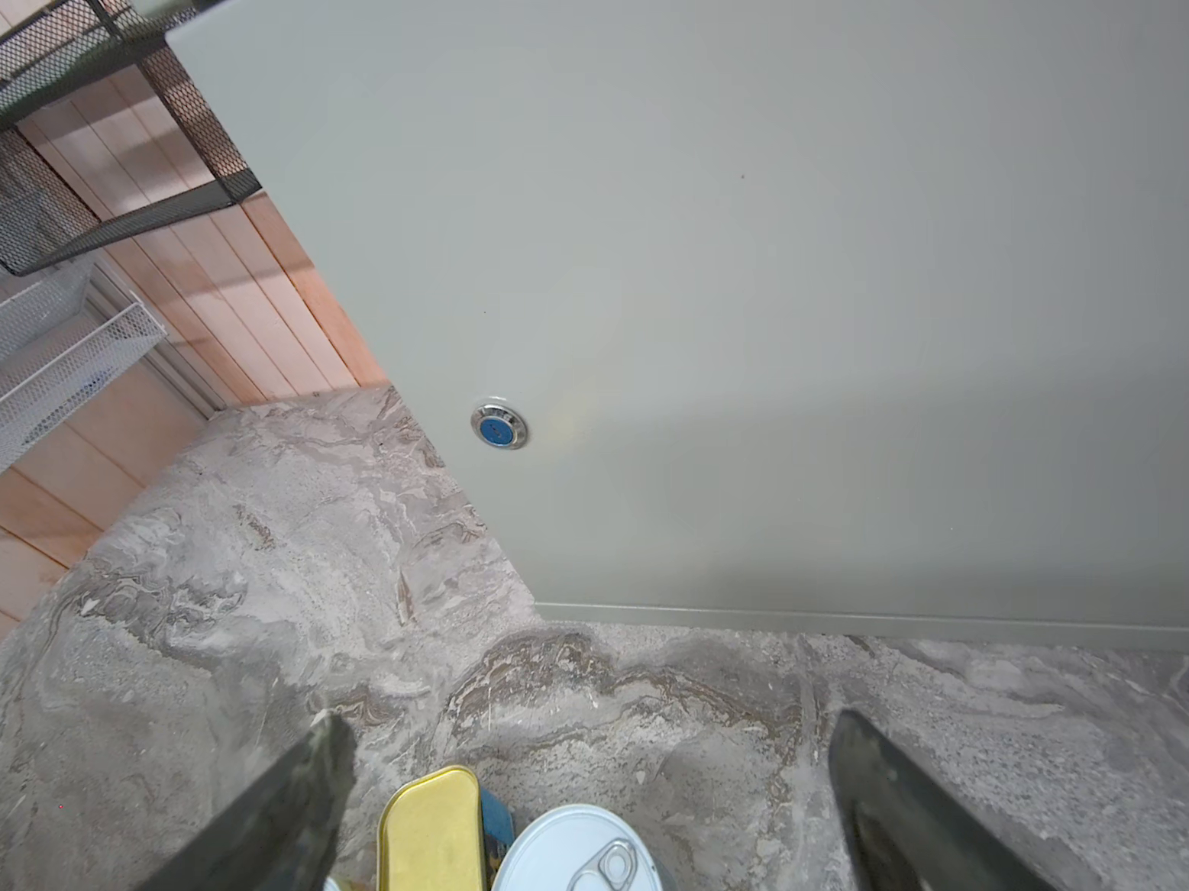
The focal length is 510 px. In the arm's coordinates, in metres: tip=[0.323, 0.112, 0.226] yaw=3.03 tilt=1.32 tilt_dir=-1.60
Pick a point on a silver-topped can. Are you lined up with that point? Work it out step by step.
Silver-topped can: pixel (578, 865)
Spot straight below the gripper: below the image
Gap right in the image ≈ -0.052 m
Gap up in the image ≈ 0.013 m
Image right, in the arm's axes = (cos(yaw), sin(yaw)) = (cos(3.03), sin(3.03)) = (-0.994, 0.111)
Image up, in the arm's axes = (-sin(yaw), cos(yaw)) = (-0.111, -0.994)
Move = gap right × image right + gap up × image up = -0.052 × (-0.994, 0.111) + 0.013 × (-0.111, -0.994) = (0.050, -0.019) m
Goal = tip + move = (0.323, 0.112) + (0.050, -0.019) = (0.373, 0.093) m
Distance to move = √(0.050² + (-0.019)²) = 0.053 m
Lined up (within 0.02 m)? 0.053 ≥ 0.02, so no
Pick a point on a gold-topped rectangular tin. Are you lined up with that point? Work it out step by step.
Gold-topped rectangular tin: pixel (431, 840)
Spot straight below the gripper: below the image
Gap right in the image ≈ -0.130 m
Gap up in the image ≈ 0.030 m
Image right, in the arm's axes = (cos(yaw), sin(yaw)) = (cos(3.03), sin(3.03)) = (-0.994, 0.111)
Image up, in the arm's axes = (-sin(yaw), cos(yaw)) = (-0.111, -0.994)
Move = gap right × image right + gap up × image up = -0.130 × (-0.994, 0.111) + 0.030 × (-0.111, -0.994) = (0.126, -0.044) m
Goal = tip + move = (0.323, 0.112) + (0.126, -0.044) = (0.449, 0.068) m
Distance to move = √(0.126² + (-0.044)²) = 0.133 m
Lined up (within 0.02 m)? 0.133 ≥ 0.02, so no
